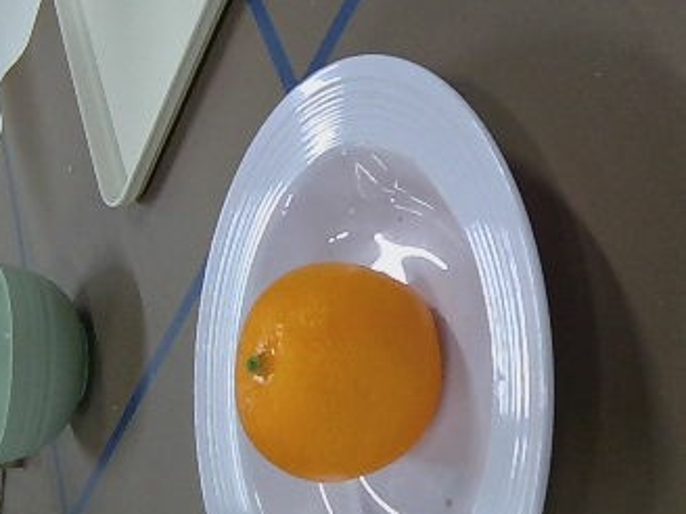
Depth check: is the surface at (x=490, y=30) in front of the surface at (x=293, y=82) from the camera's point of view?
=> Yes
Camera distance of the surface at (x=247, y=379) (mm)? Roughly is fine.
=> 323 mm
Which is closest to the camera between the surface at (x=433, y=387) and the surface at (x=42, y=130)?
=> The surface at (x=433, y=387)
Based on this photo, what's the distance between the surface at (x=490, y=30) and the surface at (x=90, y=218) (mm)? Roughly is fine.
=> 426 mm
